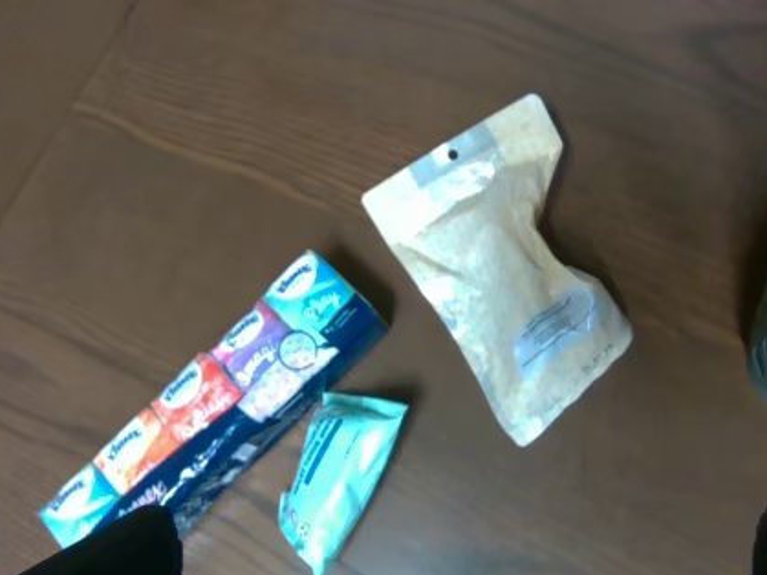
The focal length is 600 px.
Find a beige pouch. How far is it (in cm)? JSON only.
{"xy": [537, 323], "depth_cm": 40.5}
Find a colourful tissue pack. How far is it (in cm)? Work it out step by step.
Pixel: (244, 390)
Edge pixels: (173, 381), (252, 463)
Apparent size = √((252 - 173)² + (463 - 381)²) = 114 px
Real size ≈ 8.1 cm
Depth = focal length × real size / apparent size = 600 × 8.1 / 114 = 42.6 cm
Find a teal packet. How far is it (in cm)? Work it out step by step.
Pixel: (354, 429)
Edge pixels: (302, 557), (366, 397)
Apparent size = √((366 - 302)² + (557 - 397)²) = 172 px
Real size ≈ 11.6 cm
Depth = focal length × real size / apparent size = 600 × 11.6 / 172 = 40.5 cm
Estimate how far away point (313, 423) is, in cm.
41.5
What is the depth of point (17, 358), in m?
0.51
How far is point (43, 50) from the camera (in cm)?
52.0
